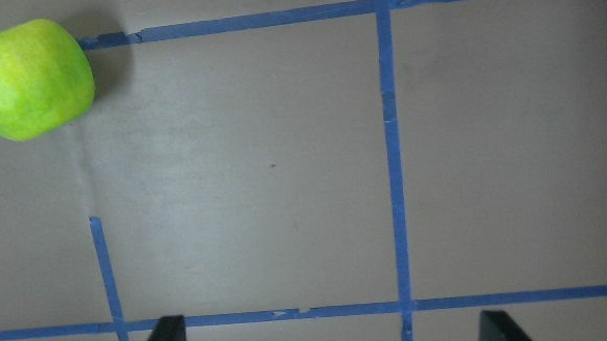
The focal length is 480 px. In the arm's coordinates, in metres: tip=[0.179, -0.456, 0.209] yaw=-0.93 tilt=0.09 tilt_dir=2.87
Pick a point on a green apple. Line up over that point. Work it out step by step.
Green apple: at (26, 75)
Where the gripper would land: (330, 178)
Offset right in the image ≈ -0.188 m
Offset up in the image ≈ 0.084 m
Image right, in the arm's axes = (cos(yaw), sin(yaw)) = (cos(-0.93), sin(-0.93)) = (0.598, -0.802)
Image up, in the arm's axes = (-sin(yaw), cos(yaw)) = (0.802, 0.598)
Move = offset right · image right + offset up · image up = -0.188 · (0.598, -0.802) + 0.084 · (0.802, 0.598) = (-0.045, 0.201) m
New position = tip + move = (0.179, -0.456) + (-0.045, 0.201) = (0.134, -0.255) m
Distance to move = √((-0.045)² + 0.201²) = 0.206 m
Lined up already (within 0.02 m)? 0.206 ≥ 0.02, so no
